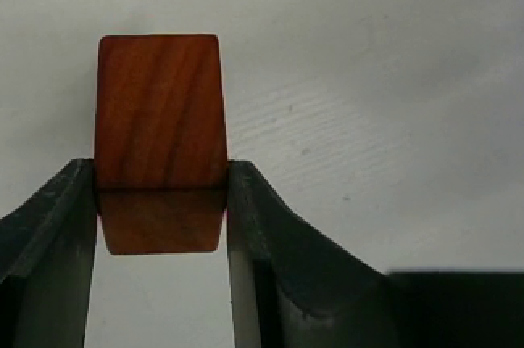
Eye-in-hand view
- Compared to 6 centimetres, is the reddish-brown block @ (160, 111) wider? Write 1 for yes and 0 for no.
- 0
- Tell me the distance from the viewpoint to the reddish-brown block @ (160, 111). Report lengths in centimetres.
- approx. 14.6 centimetres
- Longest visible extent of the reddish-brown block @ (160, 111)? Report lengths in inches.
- approx. 2.2 inches
